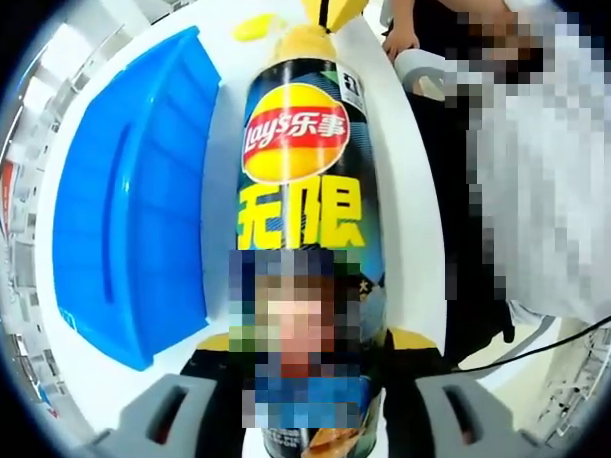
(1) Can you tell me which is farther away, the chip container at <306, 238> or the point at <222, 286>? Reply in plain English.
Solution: In terms of distance to the camera, between the chip container at <306, 238> and the point at <222, 286> the larger belongs to the point at <222, 286>.
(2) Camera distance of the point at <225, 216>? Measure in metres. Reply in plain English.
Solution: In this image, the depth of the point at <225, 216> is roughly 0.139 metres.
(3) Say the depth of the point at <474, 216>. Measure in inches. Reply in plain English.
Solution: From the viewpoint of this photo, the point at <474, 216> is 7.3 inches away.
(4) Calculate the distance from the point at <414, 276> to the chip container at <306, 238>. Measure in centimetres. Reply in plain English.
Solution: The real-world distance between the point at <414, 276> and the chip container at <306, 238> is approximately 9.2 centimetres.
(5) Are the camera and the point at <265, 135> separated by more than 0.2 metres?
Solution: No.
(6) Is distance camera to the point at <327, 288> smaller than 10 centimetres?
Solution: Yes.
